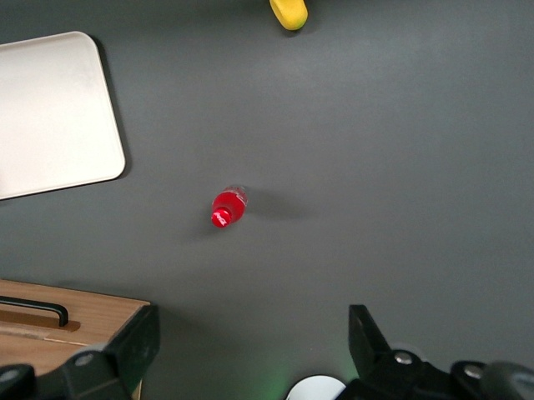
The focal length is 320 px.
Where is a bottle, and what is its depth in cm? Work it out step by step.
Pixel: (229, 206)
Edge pixels: (217, 195), (240, 218)
Size in pixels = √((240 - 217)² + (218 - 195)²) = 33 px
Physical size ≈ 5.4 cm
Distance from the camera = focal length × physical size / size in pixels = 320 × 5.4 / 33 = 52.4 cm
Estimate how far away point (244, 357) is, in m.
0.68
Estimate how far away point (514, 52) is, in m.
0.56
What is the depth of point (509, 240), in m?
0.64
